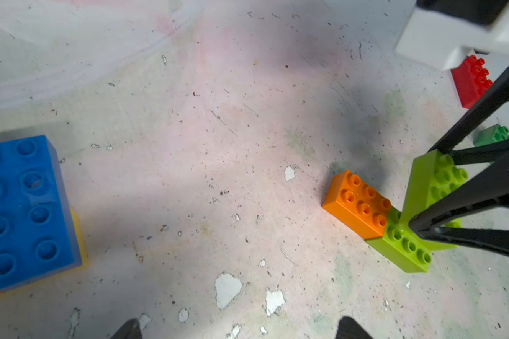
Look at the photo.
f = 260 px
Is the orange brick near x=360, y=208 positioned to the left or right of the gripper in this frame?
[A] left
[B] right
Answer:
[B]
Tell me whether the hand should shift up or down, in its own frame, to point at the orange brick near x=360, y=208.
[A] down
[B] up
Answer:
[A]
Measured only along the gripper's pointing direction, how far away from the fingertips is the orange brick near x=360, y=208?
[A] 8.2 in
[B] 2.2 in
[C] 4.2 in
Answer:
[C]
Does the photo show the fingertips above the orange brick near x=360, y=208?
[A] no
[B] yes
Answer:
[A]
